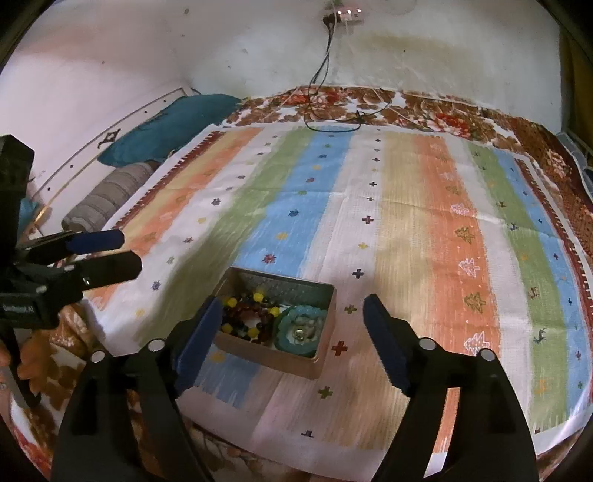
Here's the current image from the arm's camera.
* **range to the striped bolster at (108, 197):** 21.9 inches
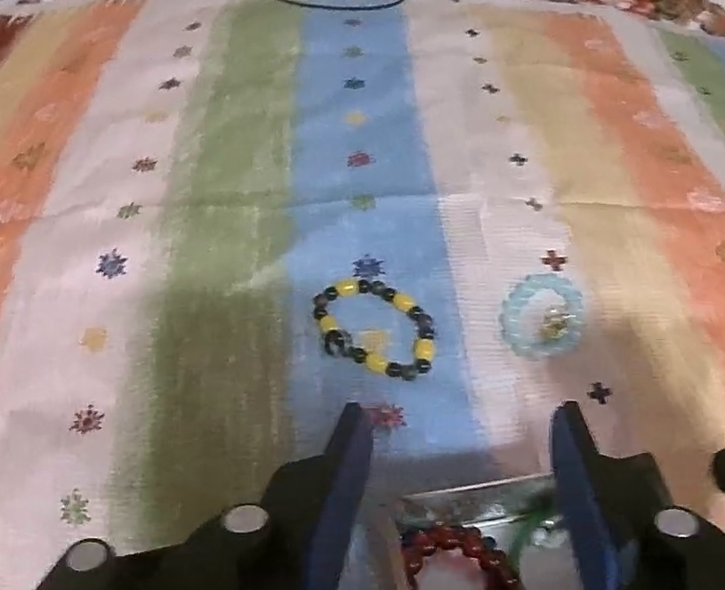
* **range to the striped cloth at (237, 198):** 16.5 inches
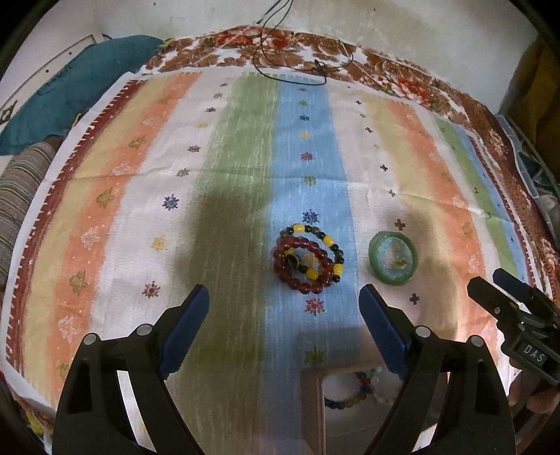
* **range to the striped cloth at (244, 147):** 12.8 inches
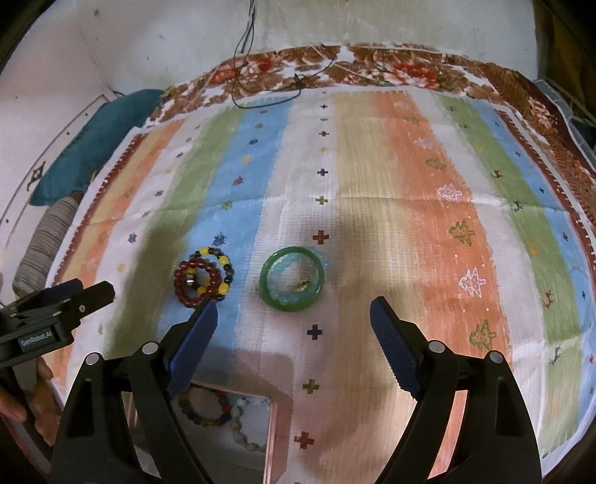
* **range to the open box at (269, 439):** 6.2 inches
